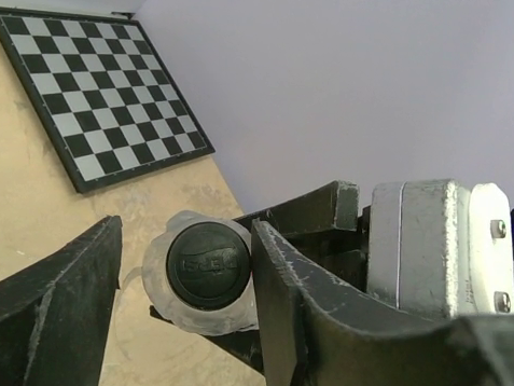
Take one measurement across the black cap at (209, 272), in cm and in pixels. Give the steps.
Physical size ~ 2.9 cm
Edges: (209, 222), (209, 309)
Apparent size = 309 - 222 = 87 px
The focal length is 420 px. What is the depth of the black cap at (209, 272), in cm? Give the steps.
Distance from the camera = focal length * physical size / apparent size = 420 * 2.9 / 87 = 14.0 cm
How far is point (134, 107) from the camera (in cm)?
71.3
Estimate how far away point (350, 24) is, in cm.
66.4
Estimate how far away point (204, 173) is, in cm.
78.2
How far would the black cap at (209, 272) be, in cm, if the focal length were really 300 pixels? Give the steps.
Distance from the camera = focal length * physical size / apparent size = 300 * 2.9 / 87 = 10.0 cm
